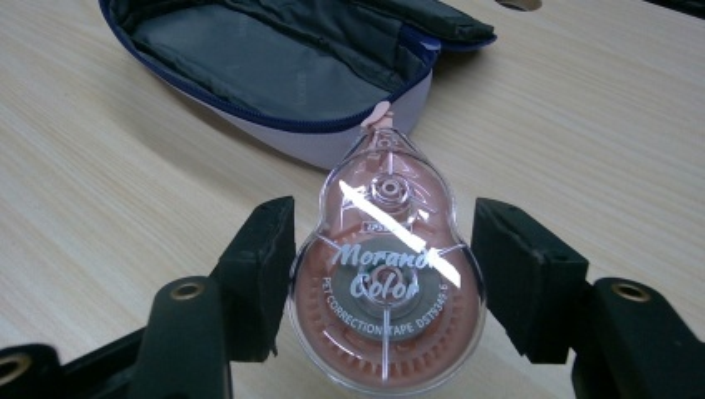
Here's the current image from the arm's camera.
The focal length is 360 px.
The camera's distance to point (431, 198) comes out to 95 millimeters.
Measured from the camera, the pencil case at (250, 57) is 265 millimeters away.
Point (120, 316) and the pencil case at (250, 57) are 190 millimeters apart.
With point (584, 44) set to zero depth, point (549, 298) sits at -245 millimeters.
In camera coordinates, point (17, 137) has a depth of 221 millimeters.
